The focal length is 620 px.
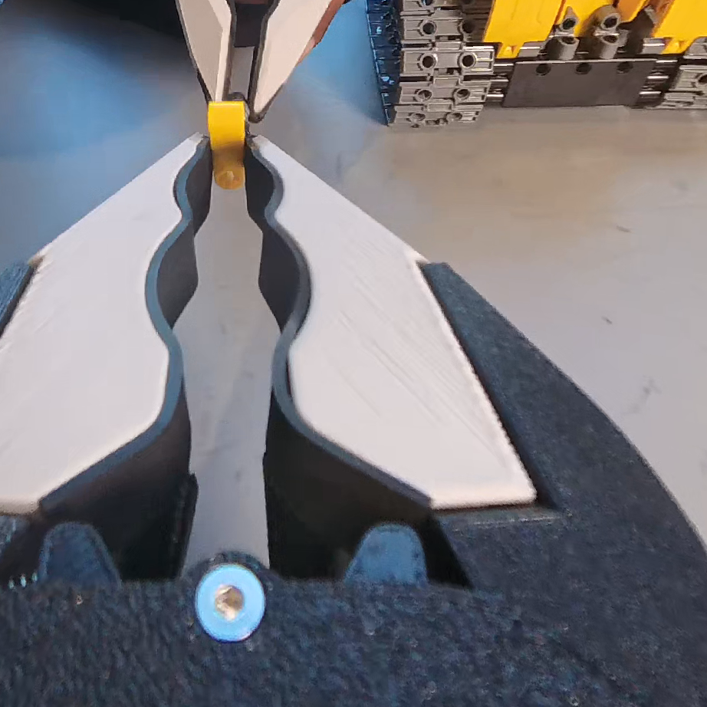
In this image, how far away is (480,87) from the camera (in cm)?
25.3

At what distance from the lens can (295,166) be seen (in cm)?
11.5

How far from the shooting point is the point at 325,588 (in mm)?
60

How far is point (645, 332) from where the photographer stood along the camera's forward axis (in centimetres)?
23.3

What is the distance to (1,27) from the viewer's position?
297 millimetres

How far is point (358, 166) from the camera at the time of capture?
262mm

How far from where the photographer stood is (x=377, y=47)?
11.84 inches
